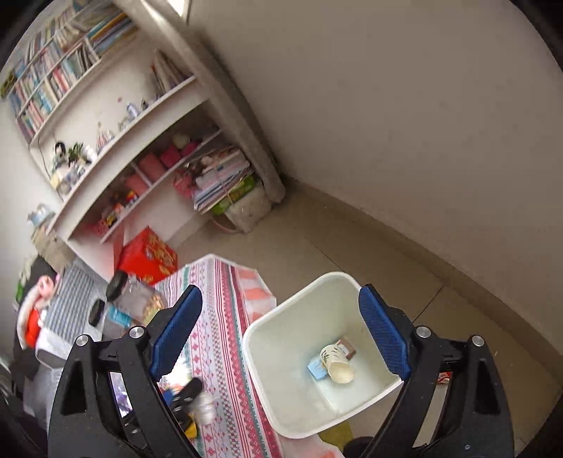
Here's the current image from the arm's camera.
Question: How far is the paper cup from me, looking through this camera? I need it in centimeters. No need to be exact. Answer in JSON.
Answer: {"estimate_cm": 41}

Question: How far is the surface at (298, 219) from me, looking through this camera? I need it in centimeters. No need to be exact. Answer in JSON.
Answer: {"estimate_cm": 93}

